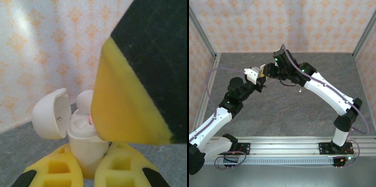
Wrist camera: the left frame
Checking: how far is the charging case at pixel column 86, row 144 from my camera right now, in millimeters? Digits only.
=> 68
What's the front-to-back distance from the point at column 115, row 114 to the point at column 3, row 123, relative to the camera, in millimeters? Digits only.
=> 472
Estimate the real-world distance between the charging case at pixel column 86, row 144 and the point at column 40, row 148. Measure in millimeters. Digits only.
=> 449
